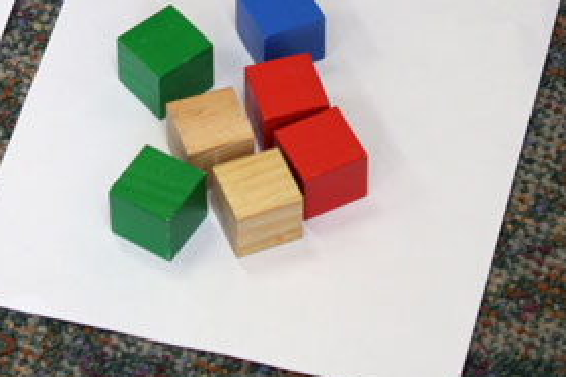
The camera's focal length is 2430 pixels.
**What's the camera depth reading for the red wooden cube at (x=325, y=161)?**
~1.051 m

**Tell me how far into the scene the green wooden cube at (x=157, y=203) sits, measured from the camera.**
~1.042 m

**1.7 m: is the natural wood block at (x=256, y=201) farther than that from the camera? (Y/N)**
N

**If I'm looking through this camera, how far away is the spot at (x=394, y=29)?**
~1.130 m

**What's the camera's distance to the spot at (x=534, y=207)?**
~1.087 m

**For this image, is the spot at (x=283, y=335) less than 2 m away from the camera? (Y/N)**
Y

